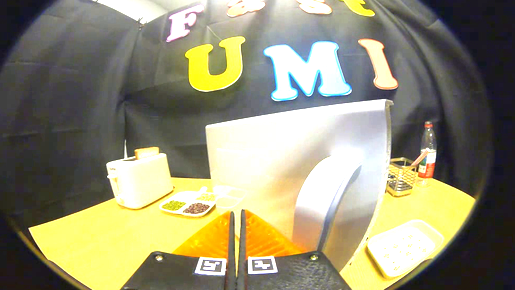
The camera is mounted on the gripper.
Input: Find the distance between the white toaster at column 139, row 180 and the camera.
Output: 39.8 cm
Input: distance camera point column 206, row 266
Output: 6.0 cm
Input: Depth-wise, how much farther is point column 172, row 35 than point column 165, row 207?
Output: 32.6 cm
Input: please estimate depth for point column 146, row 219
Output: 33.2 cm
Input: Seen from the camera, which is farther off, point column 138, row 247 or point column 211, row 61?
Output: point column 211, row 61
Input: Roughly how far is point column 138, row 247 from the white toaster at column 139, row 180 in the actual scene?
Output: 24.6 cm
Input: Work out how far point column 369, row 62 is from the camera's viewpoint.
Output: 54.9 cm
